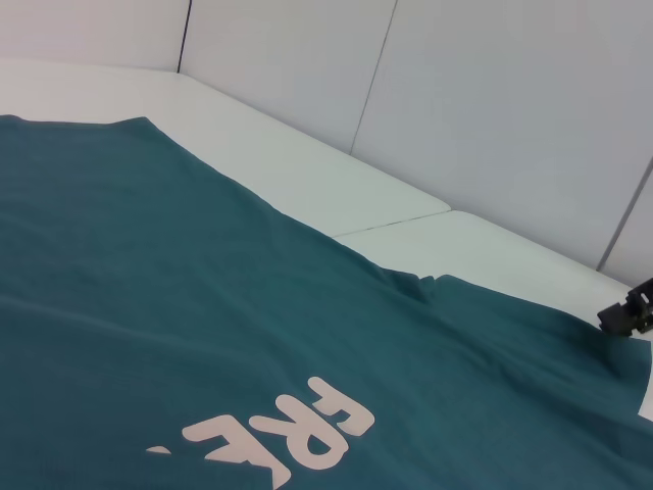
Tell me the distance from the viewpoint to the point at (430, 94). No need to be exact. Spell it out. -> Eight hundred fifty-nine millimetres
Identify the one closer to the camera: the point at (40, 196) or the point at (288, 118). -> The point at (40, 196)
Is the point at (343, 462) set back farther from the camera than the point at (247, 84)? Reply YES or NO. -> NO
